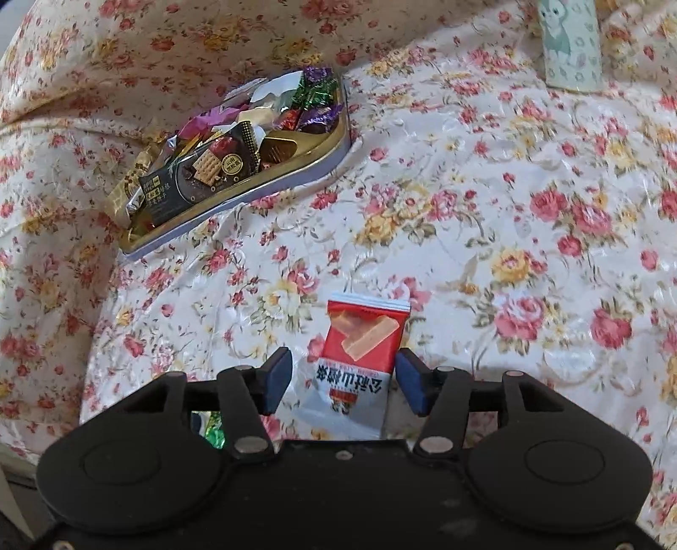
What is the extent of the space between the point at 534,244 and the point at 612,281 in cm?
5.6

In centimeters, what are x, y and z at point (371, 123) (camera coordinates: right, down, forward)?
(2.3, -14.0, 26.4)

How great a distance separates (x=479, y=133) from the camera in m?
0.216

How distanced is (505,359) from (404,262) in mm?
85

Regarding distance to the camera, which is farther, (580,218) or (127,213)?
(127,213)

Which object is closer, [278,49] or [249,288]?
[249,288]

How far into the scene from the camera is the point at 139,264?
311 mm

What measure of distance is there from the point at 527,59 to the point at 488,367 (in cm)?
35.3

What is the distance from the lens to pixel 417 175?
0.730 feet

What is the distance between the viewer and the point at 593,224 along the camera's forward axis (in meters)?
0.153

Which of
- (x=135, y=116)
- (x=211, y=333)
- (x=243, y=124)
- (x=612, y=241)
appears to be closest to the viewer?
(x=612, y=241)

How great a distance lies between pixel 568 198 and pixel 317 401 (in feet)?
0.673

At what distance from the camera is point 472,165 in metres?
0.208

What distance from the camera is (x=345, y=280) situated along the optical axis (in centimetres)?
20.5

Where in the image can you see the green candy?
(213, 431)

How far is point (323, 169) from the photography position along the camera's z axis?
241 millimetres

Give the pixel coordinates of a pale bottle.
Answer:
[571,46]

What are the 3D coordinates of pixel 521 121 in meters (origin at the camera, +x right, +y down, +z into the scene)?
(0.144, -0.127, 0.207)

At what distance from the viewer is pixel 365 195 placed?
23.3cm
